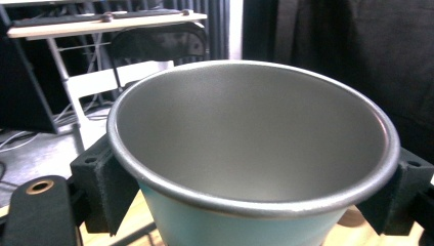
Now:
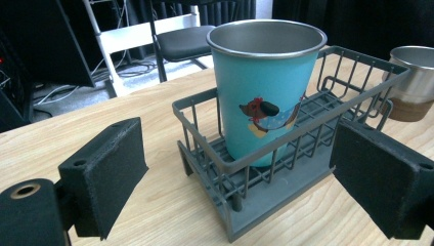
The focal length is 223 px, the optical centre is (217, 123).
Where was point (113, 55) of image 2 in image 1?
[82, 99]
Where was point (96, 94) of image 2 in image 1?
[61, 140]
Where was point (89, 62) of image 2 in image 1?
[55, 106]
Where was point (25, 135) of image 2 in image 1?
out of view
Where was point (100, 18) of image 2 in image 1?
[70, 63]
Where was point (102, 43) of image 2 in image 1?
[69, 89]
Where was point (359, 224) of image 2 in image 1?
out of view
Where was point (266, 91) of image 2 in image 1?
out of view
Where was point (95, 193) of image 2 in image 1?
on the gripper
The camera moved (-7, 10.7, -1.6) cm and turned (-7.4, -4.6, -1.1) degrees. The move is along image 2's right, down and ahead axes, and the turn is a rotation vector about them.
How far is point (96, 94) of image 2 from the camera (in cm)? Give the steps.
Same point in image 1: (61, 140)
Lens distortion: small
Corrected for the turn = (61, 140) rotated by (7.4, 4.6, 1.1) degrees = (86, 108)
Disparity in y = 108 - 94 = 14 px
Pixels from centre = 108 - 123 = -15 px
Depth = (focal length * move down - pixels from centre * move ahead) / disparity = (223 * 10.7 - (-15) * (-1.6)) / 14 = (2386.1 - 24) / 14 = 2362.1 / 14 = 168.7 cm
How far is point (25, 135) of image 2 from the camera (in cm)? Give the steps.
Same point in image 1: out of view, so can't triangulate
Depth ~ 34.3 cm
